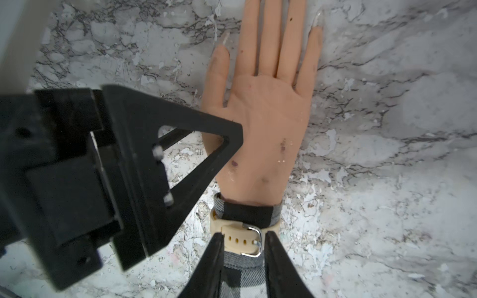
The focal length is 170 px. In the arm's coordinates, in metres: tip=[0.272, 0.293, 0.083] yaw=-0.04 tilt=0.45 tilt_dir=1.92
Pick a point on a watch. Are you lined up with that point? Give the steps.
Watch: at (240, 241)
Spot straight below the gripper: (253, 197)
Gap right in the picture ≈ -0.004 m
Gap up in the picture ≈ -0.010 m
Picture right, in the arm's axes = (cos(yaw), sin(yaw)) = (cos(-0.04), sin(-0.04)) = (0.999, -0.040)
Picture up, in the arm's axes = (-sin(yaw), cos(yaw)) = (0.040, 0.999)
Move = gap right × picture right + gap up × picture up = -0.004 × (0.999, -0.040) + (-0.010) × (0.040, 0.999) = (-0.004, -0.010) m
Target = tip + move = (0.272, 0.293) + (-0.004, -0.010) = (0.268, 0.283) m
Length of the move = √((-0.004)² + (-0.010)²) = 0.011 m
Lined up (within 0.02 m)? 0.011 < 0.02, so yes
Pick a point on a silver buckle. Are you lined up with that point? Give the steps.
Silver buckle: at (256, 242)
Spot straight below the gripper: (253, 197)
Gap right in the picture ≈ 0.007 m
Gap up in the picture ≈ -0.011 m
Picture right, in the arm's axes = (cos(yaw), sin(yaw)) = (cos(-0.04), sin(-0.04)) = (0.999, -0.040)
Picture up, in the arm's axes = (-sin(yaw), cos(yaw)) = (0.040, 0.999)
Move = gap right × picture right + gap up × picture up = 0.007 × (0.999, -0.040) + (-0.011) × (0.040, 0.999) = (0.007, -0.011) m
Target = tip + move = (0.272, 0.293) + (0.007, -0.011) = (0.279, 0.282) m
Length of the move = √(0.007² + (-0.011)²) = 0.013 m
Lined up (within 0.02 m)? 0.013 < 0.02, so yes
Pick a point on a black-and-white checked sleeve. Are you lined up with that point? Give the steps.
Black-and-white checked sleeve: at (245, 278)
Spot straight below the gripper: (253, 197)
Gap right in the picture ≈ 0.000 m
Gap up in the picture ≈ -0.036 m
Picture right, in the arm's axes = (cos(yaw), sin(yaw)) = (cos(-0.04), sin(-0.04)) = (0.999, -0.040)
Picture up, in the arm's axes = (-sin(yaw), cos(yaw)) = (0.040, 0.999)
Move = gap right × picture right + gap up × picture up = 0.000 × (0.999, -0.040) + (-0.036) × (0.040, 0.999) = (-0.001, -0.036) m
Target = tip + move = (0.272, 0.293) + (-0.001, -0.036) = (0.271, 0.257) m
Length of the move = √((-0.001)² + (-0.036)²) = 0.036 m
Lined up (within 0.02 m)? 0.036 ≥ 0.02, so no
